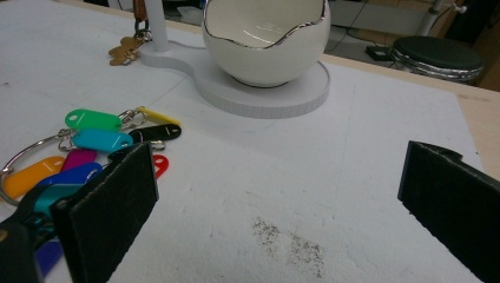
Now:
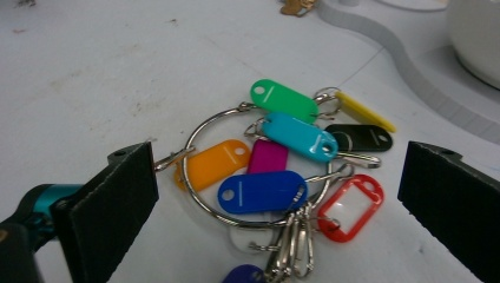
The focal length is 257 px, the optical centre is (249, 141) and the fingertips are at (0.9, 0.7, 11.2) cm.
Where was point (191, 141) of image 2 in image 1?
[8, 165]
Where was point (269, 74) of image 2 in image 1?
[91, 107]
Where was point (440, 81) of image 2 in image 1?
[215, 89]
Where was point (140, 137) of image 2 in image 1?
out of view
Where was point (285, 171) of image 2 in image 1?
[88, 163]
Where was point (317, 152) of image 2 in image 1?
[116, 147]
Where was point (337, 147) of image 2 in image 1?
[132, 142]
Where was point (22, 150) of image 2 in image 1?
out of view
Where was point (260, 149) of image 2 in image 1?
[72, 156]
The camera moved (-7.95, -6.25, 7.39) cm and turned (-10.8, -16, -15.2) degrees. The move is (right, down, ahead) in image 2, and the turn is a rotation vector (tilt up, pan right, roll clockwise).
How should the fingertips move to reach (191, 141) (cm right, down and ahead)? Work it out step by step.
In image 1: (8, 165)
Lens distortion: small
Corrected for the turn = (8, 165) rotated by (10.8, 16, 15.2) degrees = (121, 71)
Shift in x = 121 - 191 = -70 px
Pixels from centre = 121 - 249 = -128 px
Depth = (focal length × move right - pixels from centre × move ahead) / shift = (257 × (-7.95) - (-128) × 7.39) / (-70) = (-2043.15 - (-945.92)) / (-70) = -1097.23 / (-70) = 15.7 cm
Right of the camera = (x - centre x) × depth / focal length = (191 - 249) × 15.7 / 257 = -3.5 cm
Down from the camera = (y - centre y) × depth / focal length = (141 - 141) × 15.7 / 257 = 0.0 cm
From the fingertips = (right, down, depth) - fingertips = (-3.5, 0.0, 15.7) - (0.9, 0.7, 11.2) = (-4.4, -0.7, 4.5) cm
Between the fingers? no
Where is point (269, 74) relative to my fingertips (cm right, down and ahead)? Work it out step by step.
In image 1: (91, 107)
Lens distortion: small
Corrected for the turn = (91, 107) rotated by (10.8, 16, 15.2) degrees = (190, 34)
Shift in x = 190 - 269 = -79 px
Pixels from centre = 190 - 249 = -59 px
Depth = (focal length × move right - pixels from centre × move ahead) / shift = (257 × (-7.95) - (-59) × 7.39) / (-79) = (-2043.15 - (-436.01)) / (-79) = -1607.14 / (-79) = 20.3 cm
Right of the camera = (x - centre x) × depth / focal length = (269 - 249) × 20.3 / 257 = 1.6 cm
Down from the camera = (y - centre y) × depth / focal length = (74 - 141) × 20.3 / 257 = -5.3 cm
From the fingertips = (right, down, depth) - fingertips = (1.6, -5.3, 20.3) - (0.9, 0.7, 11.2) = (0.7, -6.0, 9.1) cm
Between the fingers? no
